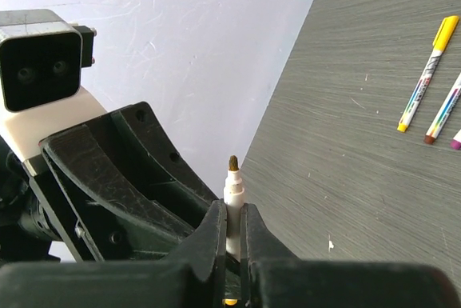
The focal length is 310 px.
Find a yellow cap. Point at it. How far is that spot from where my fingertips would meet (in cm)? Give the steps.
Where the fingertips would meet: pixel (234, 209), depth ≈ 14.9 cm
Yellow cap: pixel (450, 22), depth ≈ 35.5 cm
Forward = object depth - fingertip depth = 35.5 - 14.9 = 20.6 cm
Right of the fingertips ≈ 24.3 cm
Down from the fingertips ≈ -18.9 cm
Distance = sqrt(forward^2 + right^2 + down^2) = sqrt(20.6^2 + 24.3^2 + (-18.9)^2) = 37.0 cm
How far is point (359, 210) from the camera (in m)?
0.398
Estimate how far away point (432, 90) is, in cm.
35.9
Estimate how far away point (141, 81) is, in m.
0.621
